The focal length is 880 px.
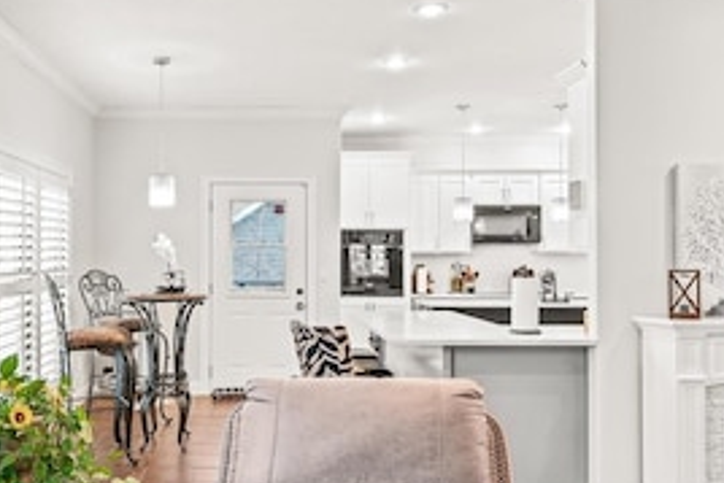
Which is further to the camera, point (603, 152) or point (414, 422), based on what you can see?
point (603, 152)

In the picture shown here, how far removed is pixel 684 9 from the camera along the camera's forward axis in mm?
4318

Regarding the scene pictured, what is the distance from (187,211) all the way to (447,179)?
8.50ft

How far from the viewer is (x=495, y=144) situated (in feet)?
29.1

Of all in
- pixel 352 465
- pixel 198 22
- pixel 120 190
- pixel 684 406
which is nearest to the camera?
pixel 352 465

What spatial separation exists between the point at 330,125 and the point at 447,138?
1535 mm

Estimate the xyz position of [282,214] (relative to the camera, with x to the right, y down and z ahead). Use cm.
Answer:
(-73, -24, 779)

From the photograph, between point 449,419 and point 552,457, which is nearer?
point 449,419

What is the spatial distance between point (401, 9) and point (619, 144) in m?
1.36

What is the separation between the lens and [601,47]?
14.1 ft

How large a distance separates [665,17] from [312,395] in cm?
293

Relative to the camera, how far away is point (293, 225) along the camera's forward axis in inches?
306

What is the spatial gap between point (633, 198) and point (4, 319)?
11.4ft

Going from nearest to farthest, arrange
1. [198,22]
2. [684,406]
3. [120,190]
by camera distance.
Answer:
[684,406] → [198,22] → [120,190]

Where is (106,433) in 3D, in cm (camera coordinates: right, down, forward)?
(-187, 140, 622)

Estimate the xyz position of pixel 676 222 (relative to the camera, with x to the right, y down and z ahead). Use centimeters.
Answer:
(145, -9, 433)

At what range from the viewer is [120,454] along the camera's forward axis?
17.5 ft

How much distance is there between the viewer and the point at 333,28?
5118 millimetres

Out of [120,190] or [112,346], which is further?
[120,190]

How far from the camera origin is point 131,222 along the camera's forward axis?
25.0ft

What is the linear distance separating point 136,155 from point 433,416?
5953mm

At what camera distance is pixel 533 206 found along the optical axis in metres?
8.78

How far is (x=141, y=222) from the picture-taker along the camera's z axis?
25.0 ft
